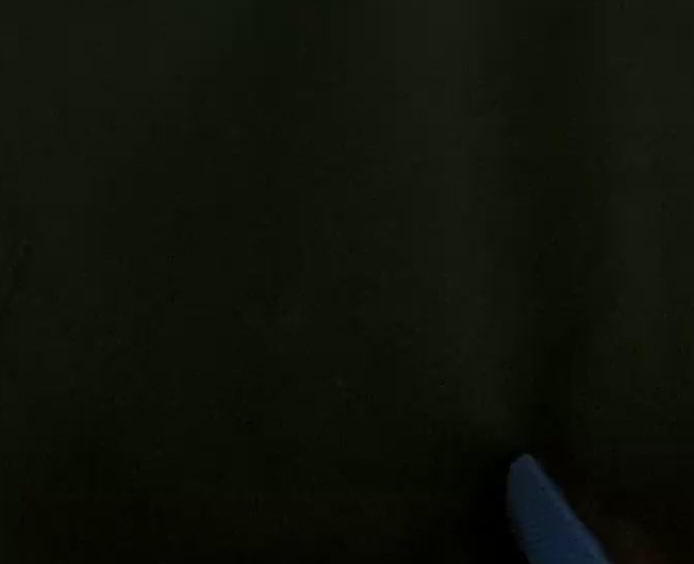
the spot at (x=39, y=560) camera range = 0.11 meters.
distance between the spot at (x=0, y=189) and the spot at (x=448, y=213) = 0.10 meters.
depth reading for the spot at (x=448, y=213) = 0.13 meters.
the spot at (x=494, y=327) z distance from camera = 0.12 meters.
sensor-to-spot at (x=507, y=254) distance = 0.13 meters.
